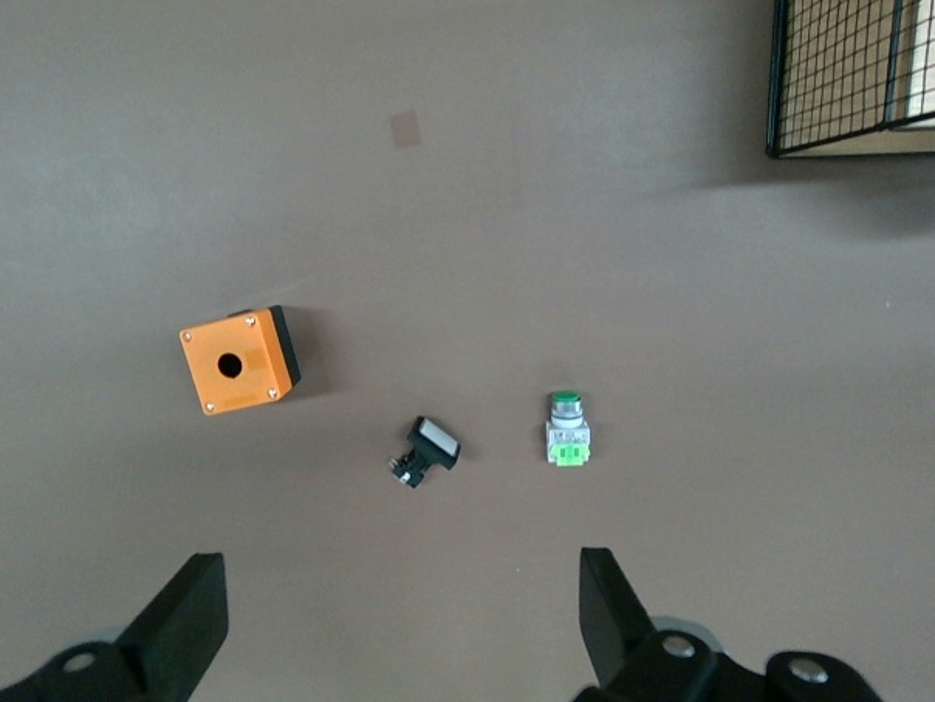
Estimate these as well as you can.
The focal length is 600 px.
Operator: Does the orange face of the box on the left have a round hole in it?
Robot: Yes, the orange face has a round hole in it.
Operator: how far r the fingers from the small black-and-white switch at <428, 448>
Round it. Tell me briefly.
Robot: Estimated at 15 inches.
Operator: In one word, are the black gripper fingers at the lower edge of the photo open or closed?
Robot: Open
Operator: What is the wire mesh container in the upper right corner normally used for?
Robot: Holding or storing items
